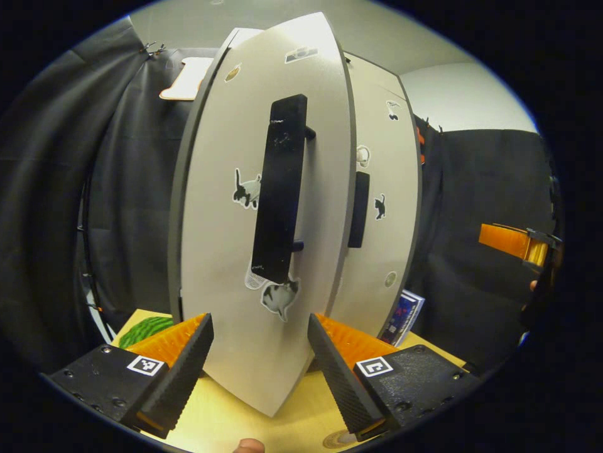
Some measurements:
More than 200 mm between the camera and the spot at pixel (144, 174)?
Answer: yes
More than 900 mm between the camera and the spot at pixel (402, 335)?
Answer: no
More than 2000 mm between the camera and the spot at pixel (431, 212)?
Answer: no
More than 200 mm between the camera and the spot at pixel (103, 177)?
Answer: yes
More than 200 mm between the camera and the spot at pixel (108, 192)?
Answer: yes
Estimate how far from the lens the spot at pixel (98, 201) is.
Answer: 0.39 m
